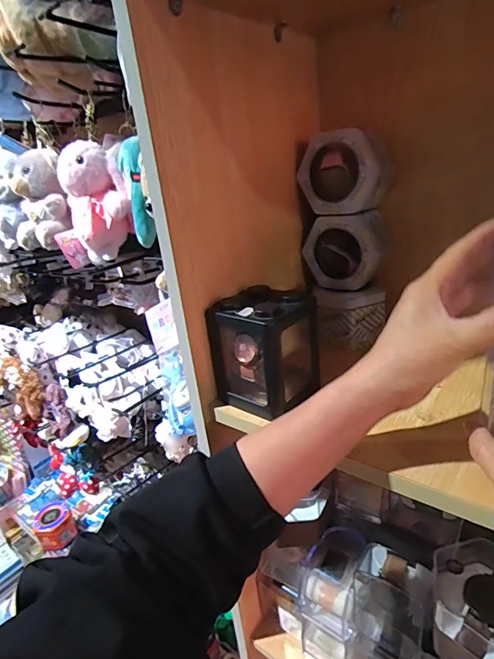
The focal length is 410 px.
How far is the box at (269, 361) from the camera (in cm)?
40.1
